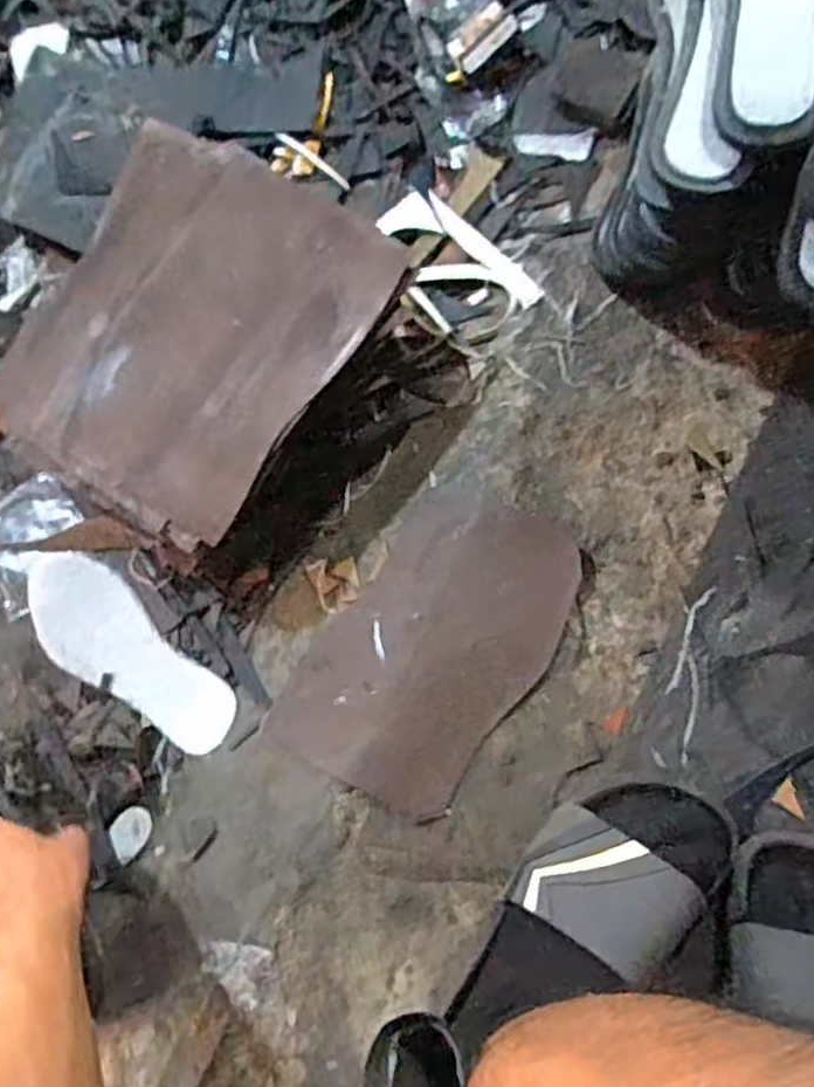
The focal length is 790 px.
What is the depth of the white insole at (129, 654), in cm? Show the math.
Edges: (24, 556), (213, 752)
Real size: about 23.5 cm
Size in pixels = sqrt((213 - 24)^2 + (752 - 556)^2) = 272 px
Depth = focal length * real size / size in pixels = 790 * 23.5 / 272 = 68.3 cm
